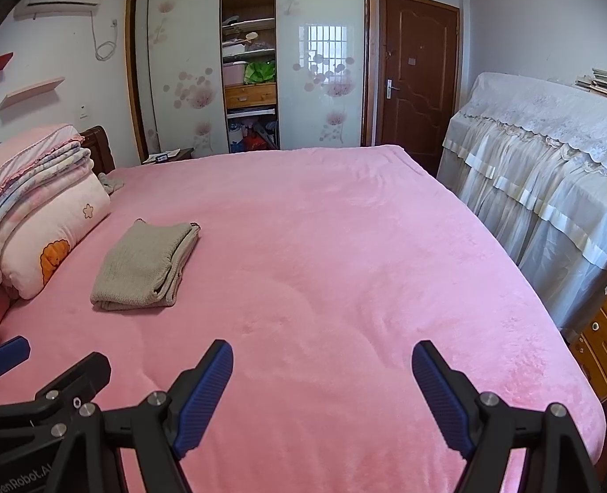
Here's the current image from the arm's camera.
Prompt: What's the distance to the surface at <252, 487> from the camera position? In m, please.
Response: 0.24

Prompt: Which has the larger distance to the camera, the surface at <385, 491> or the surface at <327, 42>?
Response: surface at <327, 42>

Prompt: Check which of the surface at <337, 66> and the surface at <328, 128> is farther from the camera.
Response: surface at <328, 128>

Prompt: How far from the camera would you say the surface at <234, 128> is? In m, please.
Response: 2.26

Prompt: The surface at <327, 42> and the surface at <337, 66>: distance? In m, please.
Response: 0.23

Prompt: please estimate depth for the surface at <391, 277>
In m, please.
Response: 0.57

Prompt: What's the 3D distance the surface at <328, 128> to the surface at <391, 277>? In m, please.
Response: 1.86

